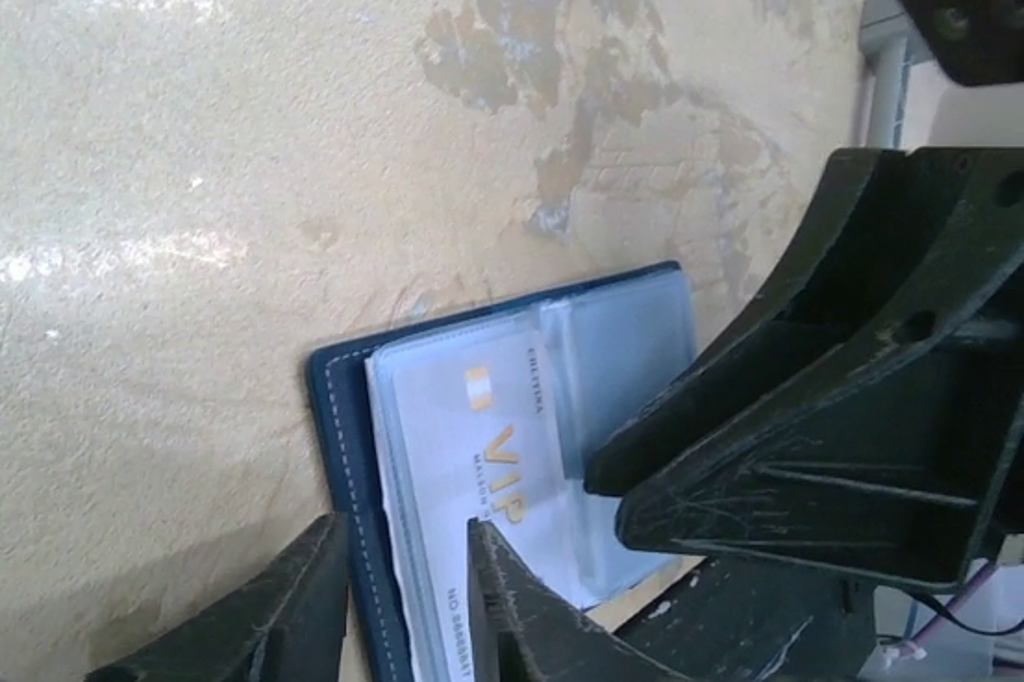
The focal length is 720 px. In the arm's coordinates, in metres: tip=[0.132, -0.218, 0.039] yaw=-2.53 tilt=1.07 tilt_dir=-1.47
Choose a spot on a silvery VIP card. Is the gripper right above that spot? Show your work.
Silvery VIP card: pixel (471, 464)
Going straight down, the gripper lands at: (333, 521)
Offset right in the image: about 0.034 m
Offset up in the image: about 0.014 m
Image right, in the arm's axes = (cos(yaw), sin(yaw)) = (cos(-2.53), sin(-2.53)) = (-0.819, -0.574)
Image up, in the arm's axes = (-sin(yaw), cos(yaw)) = (0.574, -0.819)
Move = offset right * image right + offset up * image up = 0.034 * (-0.819, -0.574) + 0.014 * (0.574, -0.819) = (-0.020, -0.031) m
New position = tip + move = (0.132, -0.218) + (-0.020, -0.031) = (0.112, -0.249) m
Length of the move = sqrt((-0.020)^2 + (-0.031)^2) = 0.037 m
Lined up (within 0.02 m)? 0.037 >= 0.02, so no
